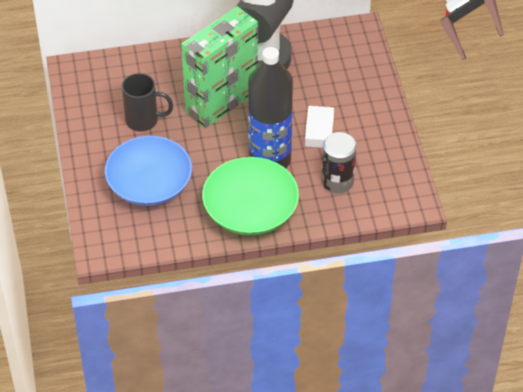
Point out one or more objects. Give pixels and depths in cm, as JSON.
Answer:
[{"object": "bowl", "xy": [148, 170], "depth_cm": 321.3}]

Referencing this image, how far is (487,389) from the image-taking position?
3004mm

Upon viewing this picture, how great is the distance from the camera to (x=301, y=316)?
268.7cm

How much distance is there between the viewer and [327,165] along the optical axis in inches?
122.87

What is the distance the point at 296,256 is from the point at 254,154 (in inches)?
36.45

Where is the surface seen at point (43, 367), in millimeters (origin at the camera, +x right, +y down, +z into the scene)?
(-536, 423, 3860)

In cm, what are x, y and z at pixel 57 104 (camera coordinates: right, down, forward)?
(-43.3, -19.3, 333.1)

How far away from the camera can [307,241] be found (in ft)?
10.187

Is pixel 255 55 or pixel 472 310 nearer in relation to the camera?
pixel 472 310

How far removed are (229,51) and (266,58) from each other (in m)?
0.204

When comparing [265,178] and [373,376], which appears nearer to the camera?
[373,376]

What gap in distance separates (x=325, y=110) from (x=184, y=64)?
318 mm

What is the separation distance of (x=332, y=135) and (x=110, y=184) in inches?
17.82

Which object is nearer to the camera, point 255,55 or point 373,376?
point 373,376

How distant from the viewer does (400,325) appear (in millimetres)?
2768

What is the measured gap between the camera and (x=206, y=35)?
3163 millimetres

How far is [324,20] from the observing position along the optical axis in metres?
3.489

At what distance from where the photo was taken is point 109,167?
3178 mm
